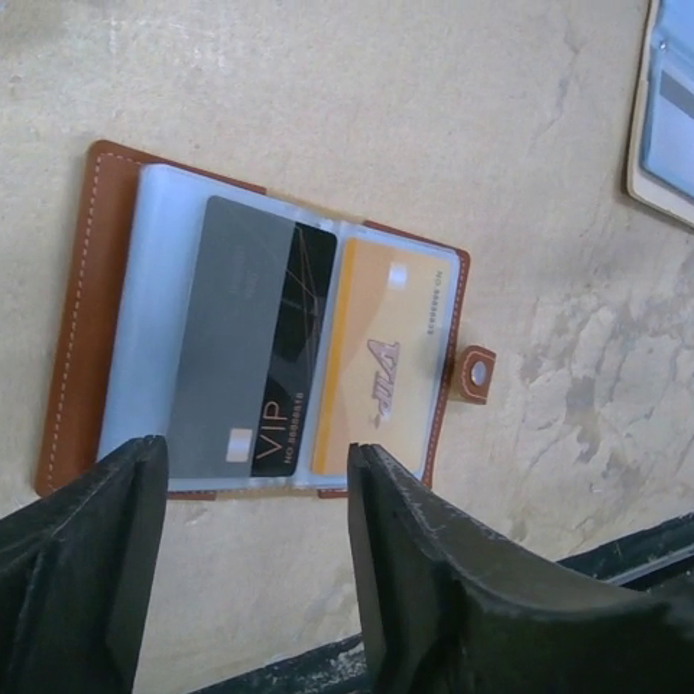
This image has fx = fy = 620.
Query: Relative to my gripper, is the gold card at pixel x=395, y=281 on the left or the right?
Result: Right.
Query: What distance separates the gold card at pixel x=395, y=281 from the camera, in millimetres?
Result: 232 mm.
